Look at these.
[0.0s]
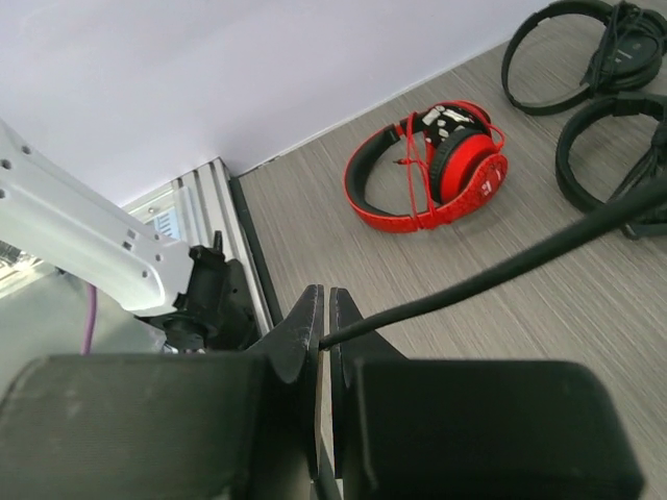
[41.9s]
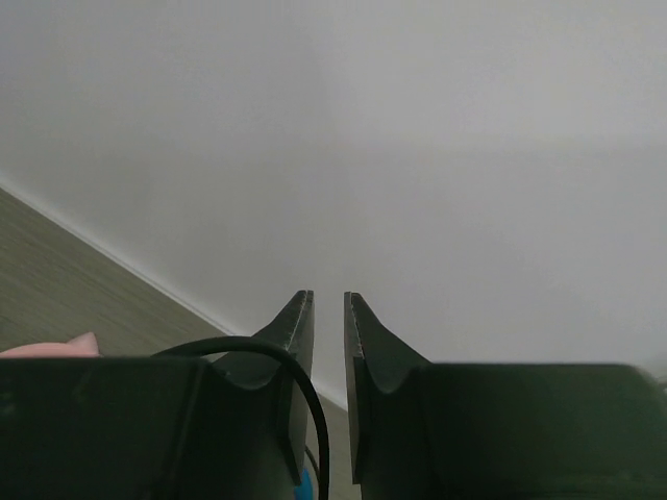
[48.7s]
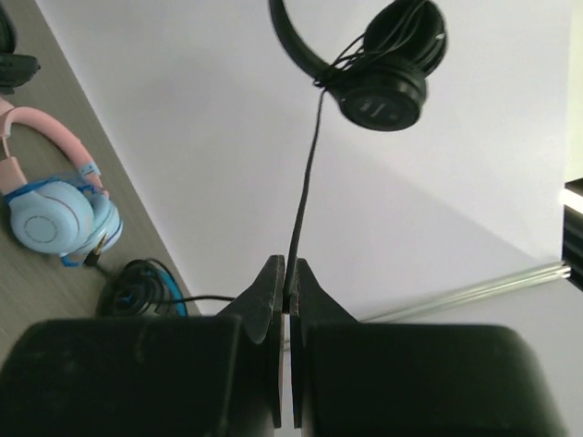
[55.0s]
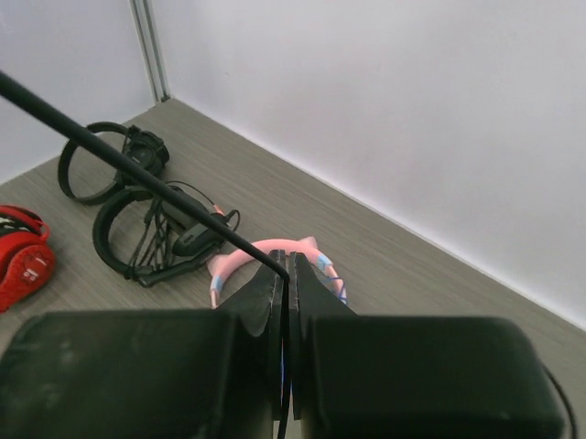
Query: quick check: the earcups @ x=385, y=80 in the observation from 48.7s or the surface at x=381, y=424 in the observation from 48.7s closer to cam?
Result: surface at x=381, y=424 in the observation from 48.7s
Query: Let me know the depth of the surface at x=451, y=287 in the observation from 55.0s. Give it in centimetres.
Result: 53.9
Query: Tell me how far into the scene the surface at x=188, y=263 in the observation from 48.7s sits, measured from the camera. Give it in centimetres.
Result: 85.8
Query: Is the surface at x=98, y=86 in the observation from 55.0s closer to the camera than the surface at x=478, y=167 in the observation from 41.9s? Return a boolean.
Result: false
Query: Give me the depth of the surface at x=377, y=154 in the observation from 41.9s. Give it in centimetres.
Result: 47.1
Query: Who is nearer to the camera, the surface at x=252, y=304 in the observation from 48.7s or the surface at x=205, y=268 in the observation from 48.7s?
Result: surface at x=252, y=304 in the observation from 48.7s
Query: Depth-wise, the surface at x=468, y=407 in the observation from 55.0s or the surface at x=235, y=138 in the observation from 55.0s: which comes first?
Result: surface at x=468, y=407 in the observation from 55.0s
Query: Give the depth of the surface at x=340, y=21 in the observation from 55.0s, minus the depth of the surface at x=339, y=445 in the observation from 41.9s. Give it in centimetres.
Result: -21.2
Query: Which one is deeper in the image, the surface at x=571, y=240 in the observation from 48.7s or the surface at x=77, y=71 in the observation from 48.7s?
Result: surface at x=571, y=240 in the observation from 48.7s
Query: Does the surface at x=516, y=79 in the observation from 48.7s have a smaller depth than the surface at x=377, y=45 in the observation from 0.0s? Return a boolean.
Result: false
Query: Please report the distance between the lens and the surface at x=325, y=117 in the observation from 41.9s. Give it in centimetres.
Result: 45.8
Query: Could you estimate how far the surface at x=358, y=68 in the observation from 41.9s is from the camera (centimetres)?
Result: 42.2
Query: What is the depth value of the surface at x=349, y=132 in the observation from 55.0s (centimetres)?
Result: 58.2
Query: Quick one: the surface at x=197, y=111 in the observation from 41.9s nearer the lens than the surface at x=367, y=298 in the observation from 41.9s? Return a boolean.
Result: true
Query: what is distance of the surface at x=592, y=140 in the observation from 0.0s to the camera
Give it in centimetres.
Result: 48.0
